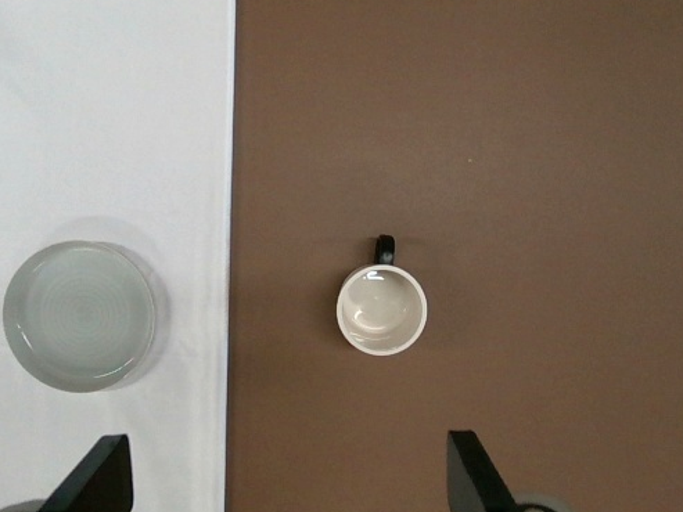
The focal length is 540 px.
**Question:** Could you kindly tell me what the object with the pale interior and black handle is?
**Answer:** It is a mug.

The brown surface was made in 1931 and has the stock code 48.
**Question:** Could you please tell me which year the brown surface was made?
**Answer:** The brown surface was made in 1931.

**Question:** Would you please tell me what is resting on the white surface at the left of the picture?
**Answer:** A grey-green plate

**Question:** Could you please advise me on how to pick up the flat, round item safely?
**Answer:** Please grip it gently by the rim and keep it level, as it may be breakable.

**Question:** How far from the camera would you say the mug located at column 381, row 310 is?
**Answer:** 64.1 cm

